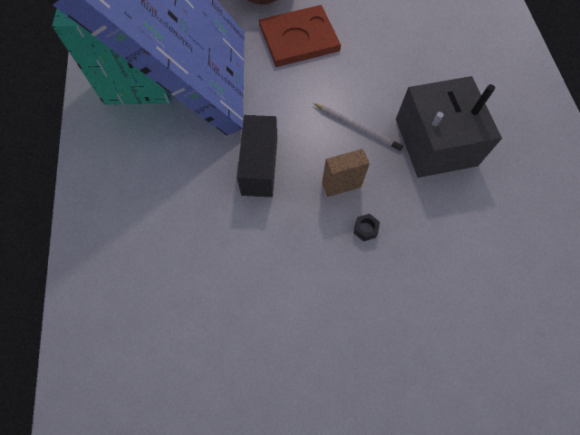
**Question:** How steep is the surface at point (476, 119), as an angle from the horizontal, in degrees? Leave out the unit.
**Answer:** 1

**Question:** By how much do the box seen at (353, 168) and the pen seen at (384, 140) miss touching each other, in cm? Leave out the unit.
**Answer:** 5.6

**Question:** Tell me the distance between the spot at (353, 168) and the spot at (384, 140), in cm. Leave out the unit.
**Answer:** 9.8

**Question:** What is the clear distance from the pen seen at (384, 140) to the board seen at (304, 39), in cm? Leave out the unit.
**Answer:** 7.4

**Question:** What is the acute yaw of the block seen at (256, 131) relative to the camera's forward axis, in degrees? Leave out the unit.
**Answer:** 3

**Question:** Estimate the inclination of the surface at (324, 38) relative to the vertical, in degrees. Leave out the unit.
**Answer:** 90

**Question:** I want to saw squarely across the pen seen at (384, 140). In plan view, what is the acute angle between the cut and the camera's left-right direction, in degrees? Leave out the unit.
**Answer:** 58

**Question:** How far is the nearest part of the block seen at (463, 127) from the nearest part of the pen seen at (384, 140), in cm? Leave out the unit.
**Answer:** 0.5

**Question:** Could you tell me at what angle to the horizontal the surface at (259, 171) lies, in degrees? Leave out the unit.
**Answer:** 0

